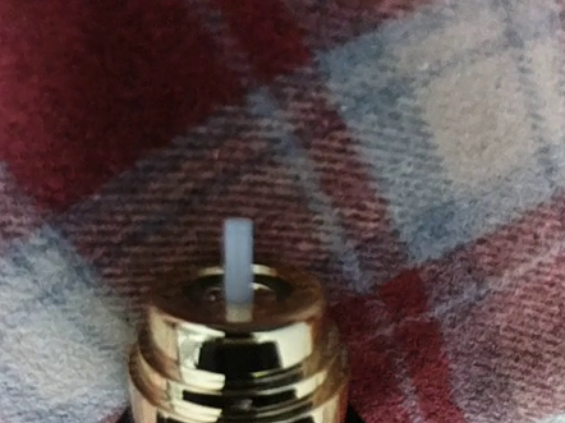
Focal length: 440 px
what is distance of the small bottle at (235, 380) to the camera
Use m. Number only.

0.057

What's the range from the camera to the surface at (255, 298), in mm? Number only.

64

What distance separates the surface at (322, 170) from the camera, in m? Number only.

0.068

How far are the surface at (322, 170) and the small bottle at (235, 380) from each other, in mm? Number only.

34

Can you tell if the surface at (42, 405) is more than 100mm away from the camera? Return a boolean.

false

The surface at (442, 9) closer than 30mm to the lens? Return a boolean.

false

